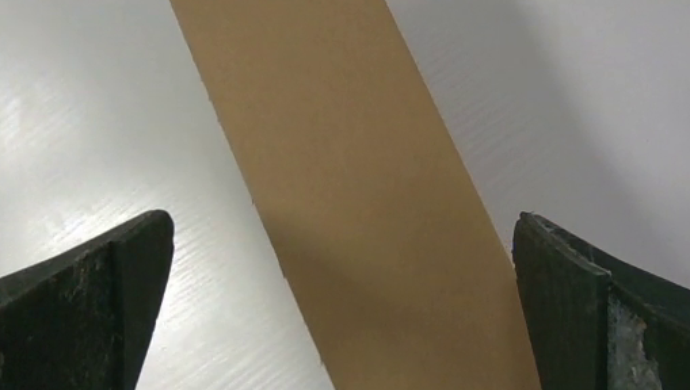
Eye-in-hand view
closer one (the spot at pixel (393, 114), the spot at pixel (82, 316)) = the spot at pixel (82, 316)
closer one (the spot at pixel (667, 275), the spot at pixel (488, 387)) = the spot at pixel (488, 387)
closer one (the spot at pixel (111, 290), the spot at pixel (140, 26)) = the spot at pixel (111, 290)
